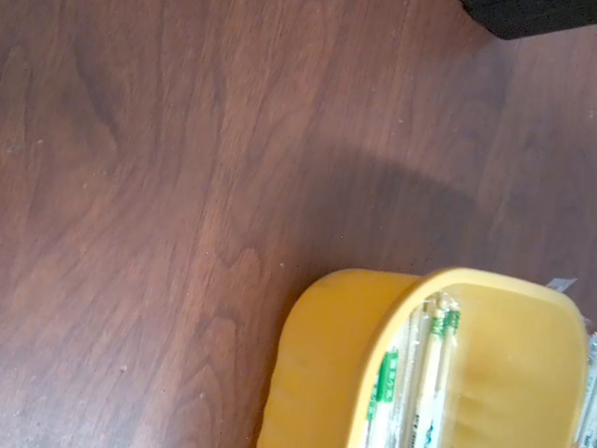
- Give the depth of pixel <110, 224> relative to the camera.
[A] 30.7 centimetres
[B] 16.4 centimetres
- [B] 16.4 centimetres
- Does pixel <29, 417> sit beyond the 6 centimetres mark from the camera?
[A] No
[B] Yes
- [B] Yes
- How much further away from here is pixel <452, 326> than pixel <335, 271>?
[A] 2.8 centimetres
[B] 5.5 centimetres
- [B] 5.5 centimetres
- Measured from the camera, is pixel <343, 379> farther than pixel <36, 278>?
[A] No
[B] Yes
- [B] Yes
- So how far is pixel <155, 373> from pixel <29, 417>?
[A] 5.5 centimetres
[B] 10.0 centimetres
- [A] 5.5 centimetres
- Report the depth value at pixel <155, 373>.
[A] 18.4 centimetres
[B] 9.0 centimetres
- [A] 18.4 centimetres
